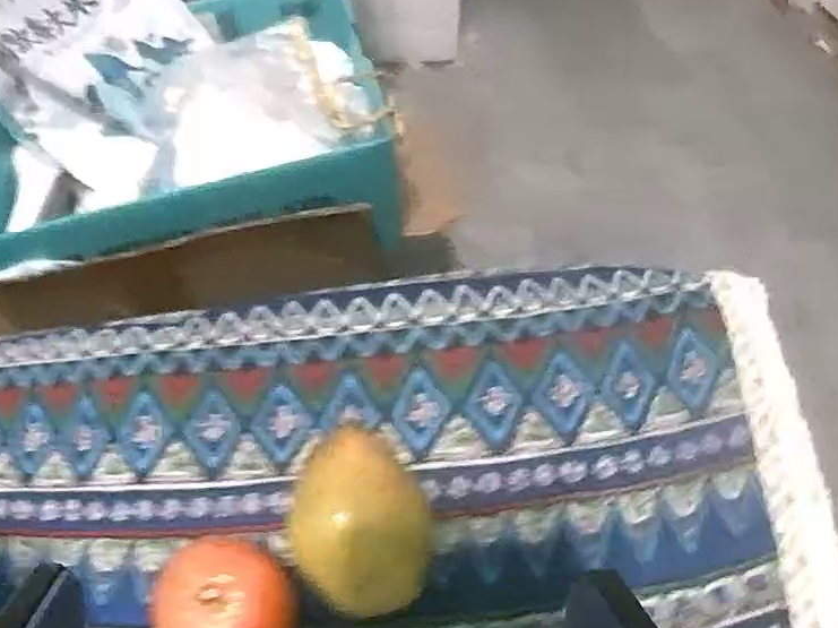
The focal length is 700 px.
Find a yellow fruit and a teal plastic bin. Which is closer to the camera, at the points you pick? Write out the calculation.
Yellow fruit: at (356, 527), depth: about 27.3 cm
Teal plastic bin: at (363, 170), depth: about 49.1 cm
Comparison: 27.3 < 49.1
Closer: yellow fruit
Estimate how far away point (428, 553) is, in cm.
28.2
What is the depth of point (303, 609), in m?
0.316
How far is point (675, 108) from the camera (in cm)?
99.7
